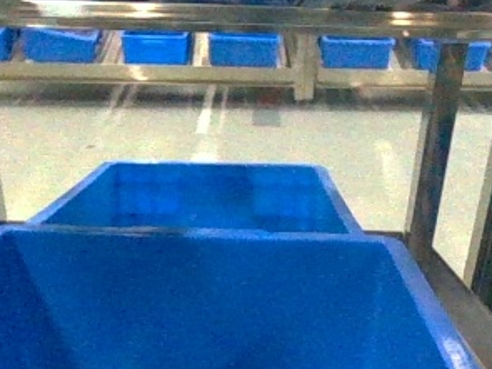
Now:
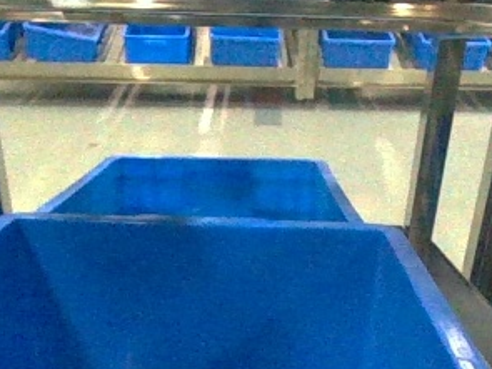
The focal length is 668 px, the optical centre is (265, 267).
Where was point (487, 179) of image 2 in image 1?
[489, 184]
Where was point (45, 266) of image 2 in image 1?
[38, 279]
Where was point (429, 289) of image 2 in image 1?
[432, 306]
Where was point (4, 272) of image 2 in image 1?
out of view
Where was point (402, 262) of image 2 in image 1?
[404, 277]
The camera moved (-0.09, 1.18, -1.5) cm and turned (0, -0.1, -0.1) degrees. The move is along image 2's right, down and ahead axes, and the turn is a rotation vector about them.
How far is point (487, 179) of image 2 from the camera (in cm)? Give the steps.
In image 1: (489, 184)
Lens distortion: small
With the camera's turn undone = (489, 184) rotated by (0, 0.1, 0.1) degrees = (490, 184)
Disparity in y = 184 - 179 = 5 px, too small to triangulate
Estimated depth ≈ 100.4 cm
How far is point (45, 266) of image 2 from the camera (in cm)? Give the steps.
In image 1: (38, 279)
Lens distortion: small
With the camera's turn undone = (38, 279) rotated by (0, 0.1, 0.1) degrees = (39, 279)
Disparity in y = 279 - 266 = 13 px
Pixels from centre = 279 - 267 = 12 px
Depth = (focal length * move down - pixels from centre * move ahead) / disparity = (668 * 1.18 - 12 * (-1.5)) / 13 = (788.24 - (-18)) / 13 = 806.24 / 13 = 62.0 cm
